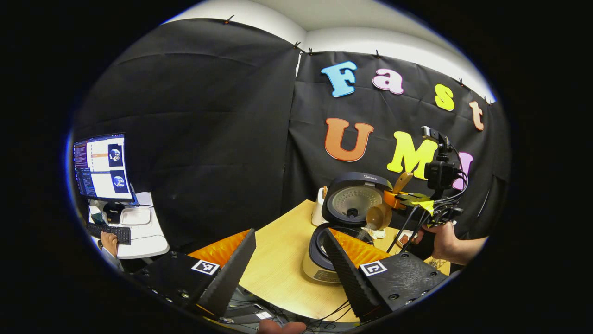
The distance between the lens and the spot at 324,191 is 74.2 cm.
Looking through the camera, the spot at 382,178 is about 35.2 cm away.
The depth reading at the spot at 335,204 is 45.5 cm.
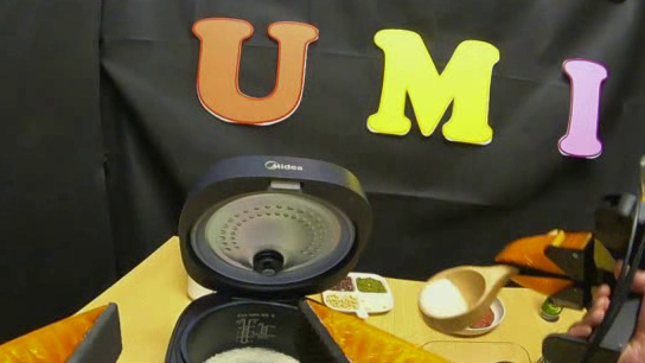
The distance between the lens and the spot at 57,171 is 77.1 cm.
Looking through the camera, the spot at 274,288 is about 48.6 cm away.
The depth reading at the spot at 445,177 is 94.4 cm.
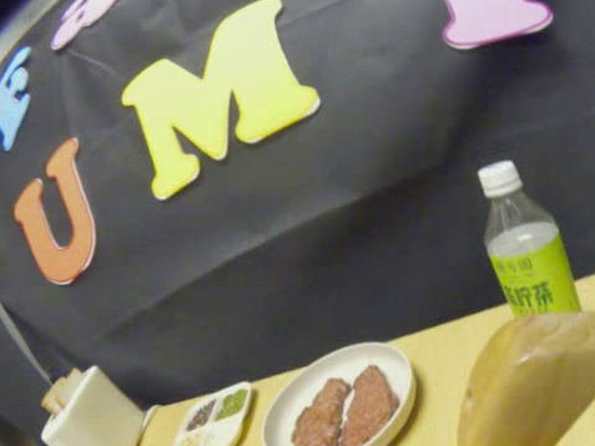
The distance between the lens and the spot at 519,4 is 47.5 cm.
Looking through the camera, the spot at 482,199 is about 56.4 cm away.
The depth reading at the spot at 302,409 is 45.1 cm.
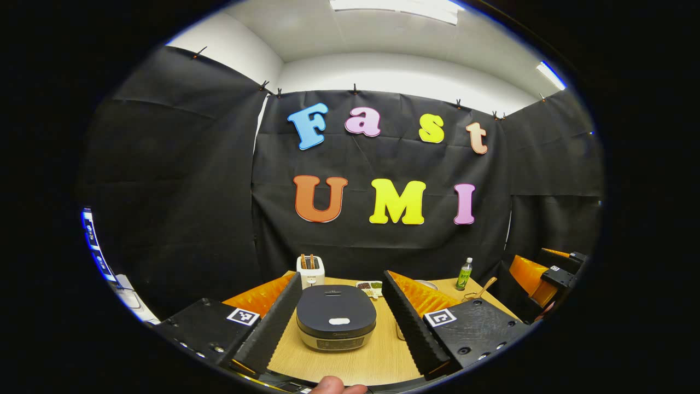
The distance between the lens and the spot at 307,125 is 99.1 cm.
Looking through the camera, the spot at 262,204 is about 95.4 cm away.
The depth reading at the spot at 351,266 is 95.4 cm.
